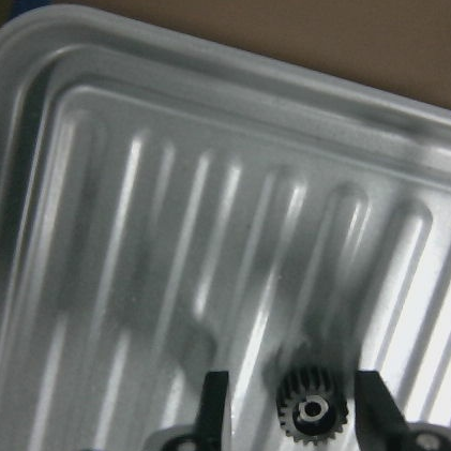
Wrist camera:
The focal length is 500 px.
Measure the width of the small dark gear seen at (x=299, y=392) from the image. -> 2 cm
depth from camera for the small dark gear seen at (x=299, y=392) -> 15 cm
